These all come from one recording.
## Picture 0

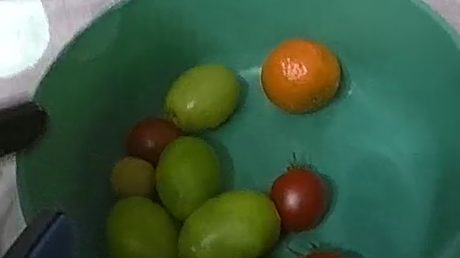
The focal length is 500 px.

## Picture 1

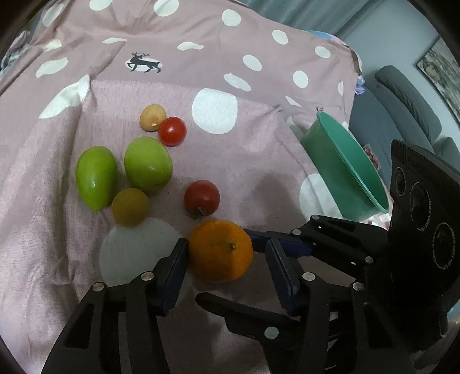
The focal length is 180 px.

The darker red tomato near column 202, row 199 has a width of 29 millimeters.
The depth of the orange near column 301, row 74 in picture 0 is 271 millimeters.
